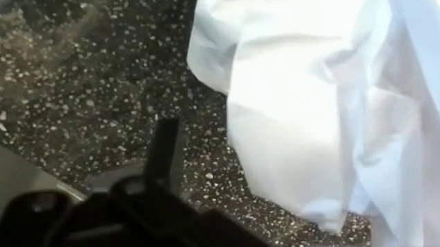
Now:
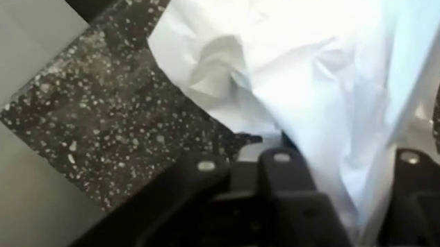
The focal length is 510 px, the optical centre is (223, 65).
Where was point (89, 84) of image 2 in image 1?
[12, 58]
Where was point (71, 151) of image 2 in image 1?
[2, 120]
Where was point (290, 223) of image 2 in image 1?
on the gripper
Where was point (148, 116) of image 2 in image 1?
[76, 83]
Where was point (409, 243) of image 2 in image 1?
on the gripper
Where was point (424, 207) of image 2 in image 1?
on the gripper
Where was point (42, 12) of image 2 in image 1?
out of view
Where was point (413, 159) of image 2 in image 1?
on the gripper
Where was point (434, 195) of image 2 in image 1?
on the gripper
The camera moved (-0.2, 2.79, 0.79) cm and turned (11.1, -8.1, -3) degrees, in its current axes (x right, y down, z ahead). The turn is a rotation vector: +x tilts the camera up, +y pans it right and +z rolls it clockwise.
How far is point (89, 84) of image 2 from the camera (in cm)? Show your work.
In image 1: (12, 58)
Lens distortion: small
Without the rotation = (12, 58) rotated by (-11.1, 8.1, 3) degrees = (88, 147)
Parallax in y = 147 − 84 = 63 px
Pixels from centre = 147 − 65 = 82 px
Depth = (focal length × move down − pixels from centre × move ahead) ÷ parallax = (510 × 2.79 − 82 × 0.79) ÷ 63 = (1422.9 − 64.78) ÷ 63 = 1358.12 ÷ 63 = 21.6 cm
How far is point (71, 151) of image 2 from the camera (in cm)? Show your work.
In image 1: (2, 120)
Lens distortion: small
Without the rotation = (2, 120) rotated by (-11.1, 8.1, 3) degrees = (72, 208)
Parallax in y = 208 − 151 = 57 px
Pixels from centre = 208 − 65 = 143 px
Depth = (focal length × move down − pixels from centre × move ahead) ÷ parallax = (510 × 2.79 − 143 × 0.79) ÷ 57 = (1422.9 − 112.97) ÷ 57 = 1309.93 ÷ 57 = 23.0 cm
